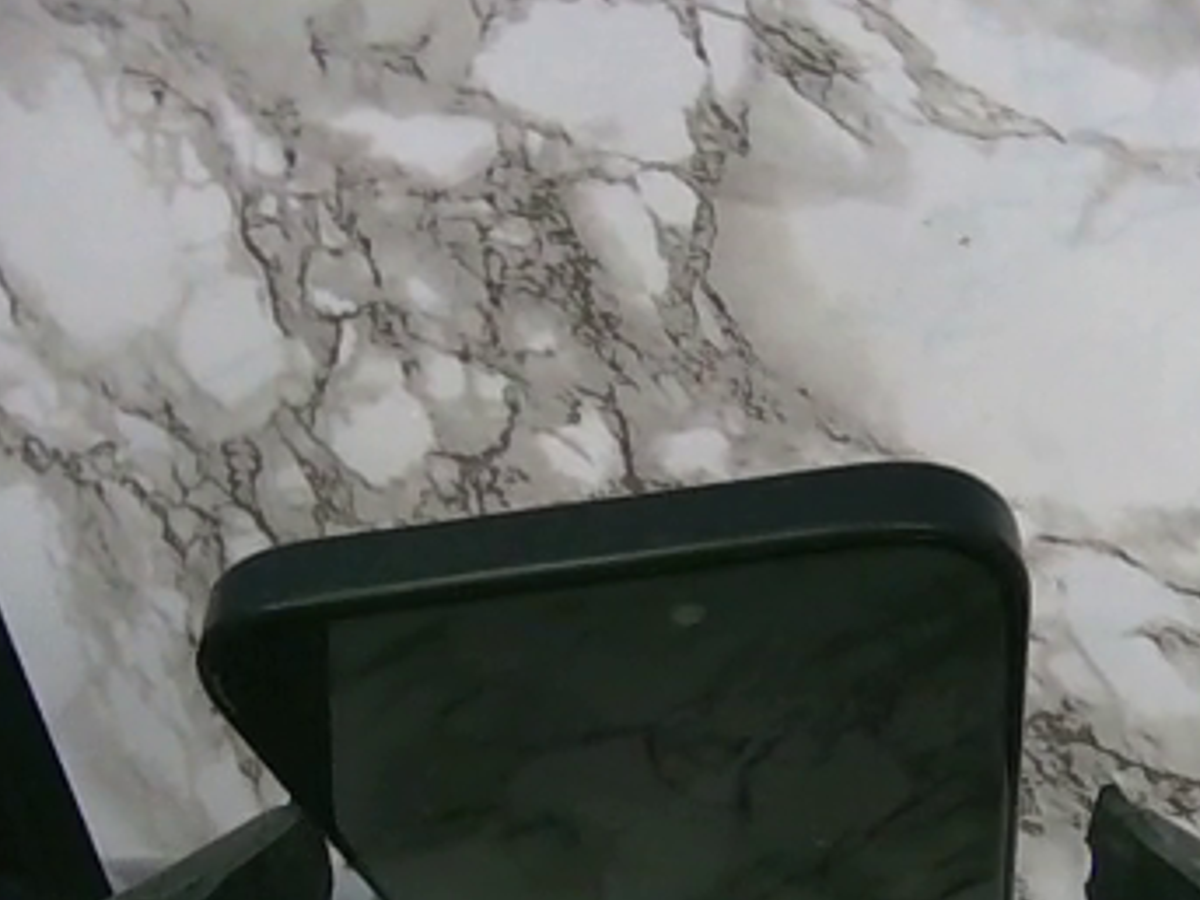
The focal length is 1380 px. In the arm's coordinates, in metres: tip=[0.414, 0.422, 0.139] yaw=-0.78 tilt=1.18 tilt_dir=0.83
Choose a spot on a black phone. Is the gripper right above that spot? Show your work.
Black phone: at (666, 758)
Spot straight below the gripper: (701, 840)
Error right in the picture ≈ -0.001 m
Error up in the picture ≈ 0.005 m
Picture right, in the arm's axes = (cos(yaw), sin(yaw)) = (cos(-0.78), sin(-0.78)) = (0.711, -0.703)
Picture up, in the arm's axes = (-sin(yaw), cos(yaw)) = (0.703, 0.711)
Move = error right × picture right + error up × picture up = -0.001 × (0.711, -0.703) + 0.005 × (0.703, 0.711) = (0.003, 0.004) m
Target = tip + move = (0.414, 0.422) + (0.003, 0.004) = (0.417, 0.426) m
Length of the move = √(0.003² + 0.004²) = 0.005 m
Lined up (within 0.02 m)? 0.005 < 0.02, so yes
